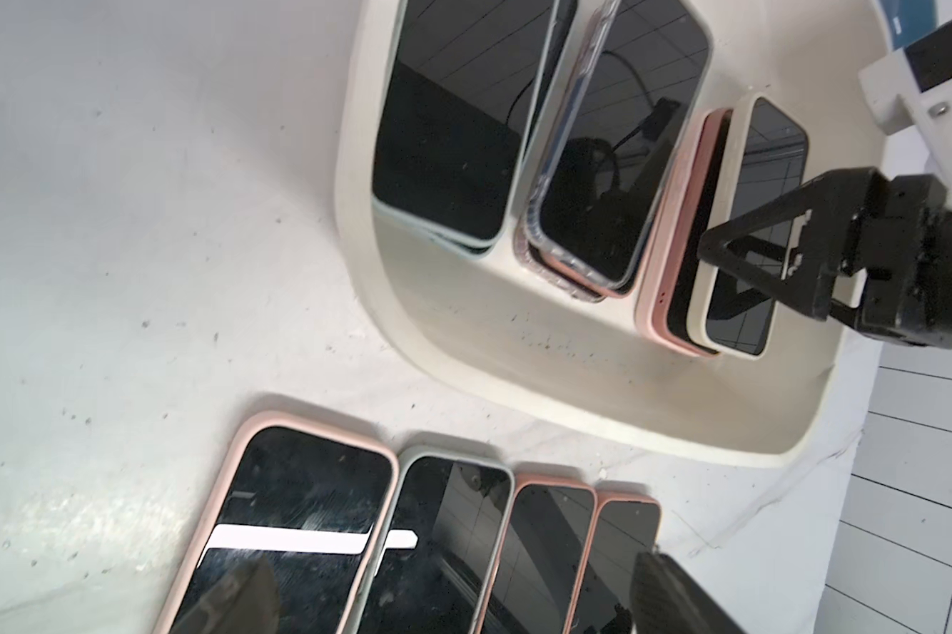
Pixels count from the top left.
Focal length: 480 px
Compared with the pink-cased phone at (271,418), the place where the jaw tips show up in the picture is lower.
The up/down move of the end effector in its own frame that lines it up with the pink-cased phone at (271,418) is 0.04 m down.
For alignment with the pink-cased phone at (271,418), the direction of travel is left.
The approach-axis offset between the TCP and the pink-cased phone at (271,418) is 0.10 m.
